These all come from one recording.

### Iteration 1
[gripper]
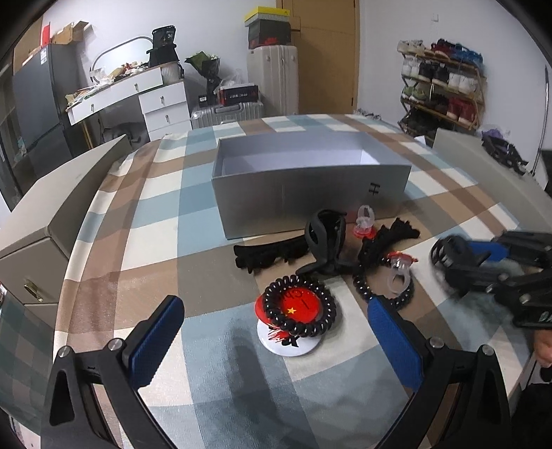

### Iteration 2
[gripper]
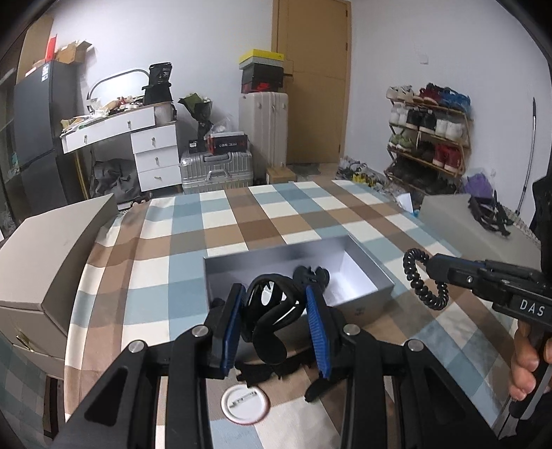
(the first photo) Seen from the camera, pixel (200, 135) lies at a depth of 0.449 metres.
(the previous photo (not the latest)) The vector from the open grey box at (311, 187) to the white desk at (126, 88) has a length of 1.625 metres.
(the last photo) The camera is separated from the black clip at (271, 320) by 0.106 metres.
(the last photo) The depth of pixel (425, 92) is 1.037 metres.
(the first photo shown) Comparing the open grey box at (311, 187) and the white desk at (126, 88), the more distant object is the white desk.
